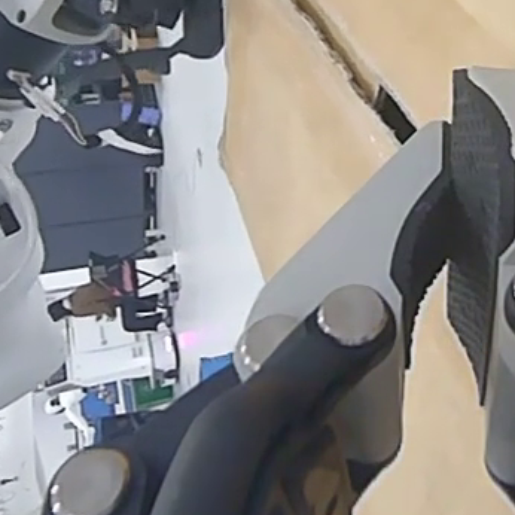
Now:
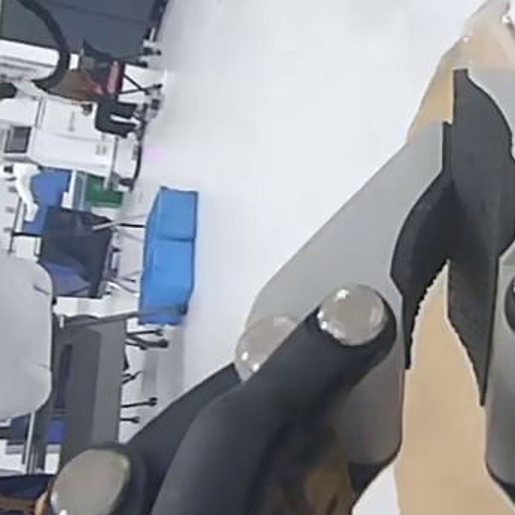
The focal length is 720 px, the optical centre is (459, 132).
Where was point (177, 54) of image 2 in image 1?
[179, 232]
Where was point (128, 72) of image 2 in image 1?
[139, 266]
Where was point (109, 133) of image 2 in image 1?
[140, 331]
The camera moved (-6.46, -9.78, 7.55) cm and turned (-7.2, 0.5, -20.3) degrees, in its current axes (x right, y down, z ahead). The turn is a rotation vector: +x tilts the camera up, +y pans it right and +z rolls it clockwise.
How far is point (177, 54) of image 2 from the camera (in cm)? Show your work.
Match in image 1: (179, 232)
Lens distortion: small
Without the rotation = (179, 232) rotated by (7.2, -0.5, 20.3) degrees = (171, 39)
Parallax in y = 39 - 54 = -15 px
Pixels from centre = 39 - 132 = -93 px
Depth = (focal length × move down - pixels from centre × move ahead) / parallax = (720 × (-9.78) - (-93) × 7.55) / (-15) = (-7041.6 - (-702.15)) / (-15) = -6339.45 / (-15) = 422.6 cm
